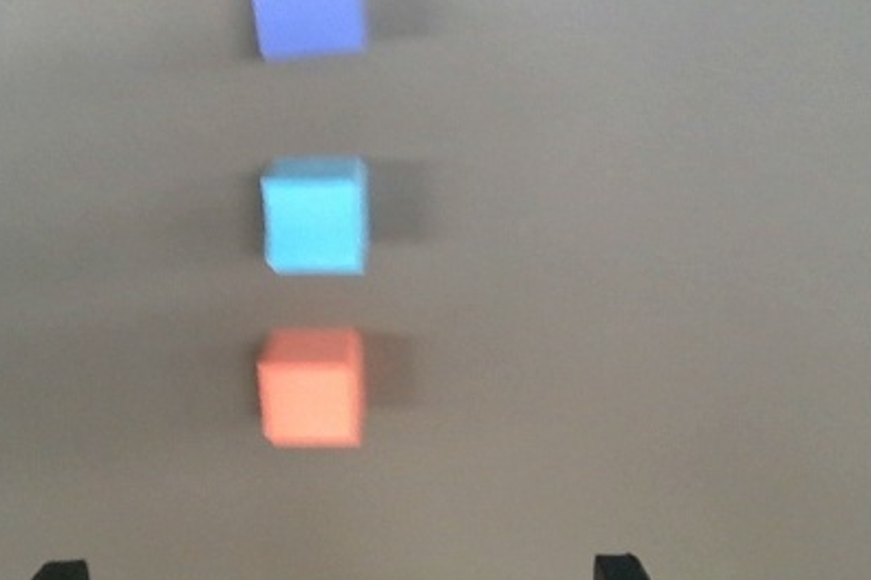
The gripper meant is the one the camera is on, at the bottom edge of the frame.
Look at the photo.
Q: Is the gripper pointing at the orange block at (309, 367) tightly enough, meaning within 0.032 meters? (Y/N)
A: N
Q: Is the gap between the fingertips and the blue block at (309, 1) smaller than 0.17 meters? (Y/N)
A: N
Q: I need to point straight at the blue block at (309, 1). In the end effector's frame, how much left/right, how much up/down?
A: 0.038 meters to the left, 0.170 meters up
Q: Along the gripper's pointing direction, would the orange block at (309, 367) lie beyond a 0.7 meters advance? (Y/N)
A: N
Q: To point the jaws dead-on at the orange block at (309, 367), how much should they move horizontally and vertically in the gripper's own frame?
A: 0.047 meters to the left, 0.063 meters down
